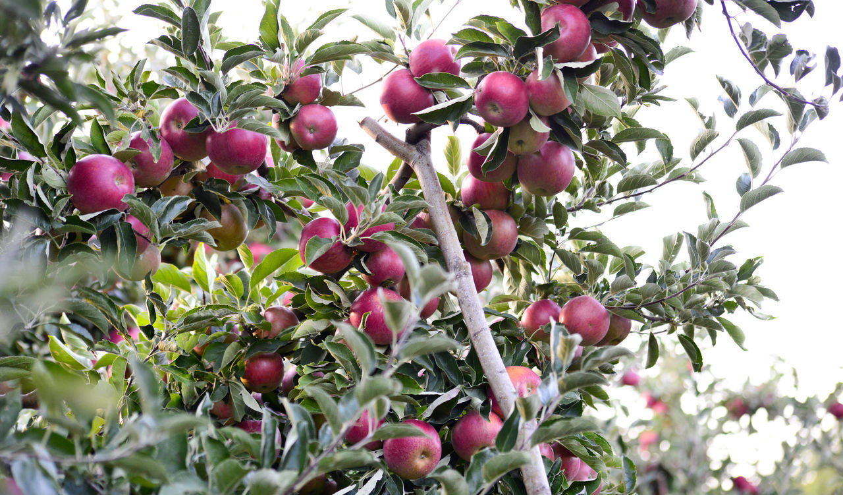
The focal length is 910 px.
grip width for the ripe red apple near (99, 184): 3.0 inches.
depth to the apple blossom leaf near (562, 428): 33.6 inches.
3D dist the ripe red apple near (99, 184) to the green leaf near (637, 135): 25.9 inches.
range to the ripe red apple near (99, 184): 40.0 inches.
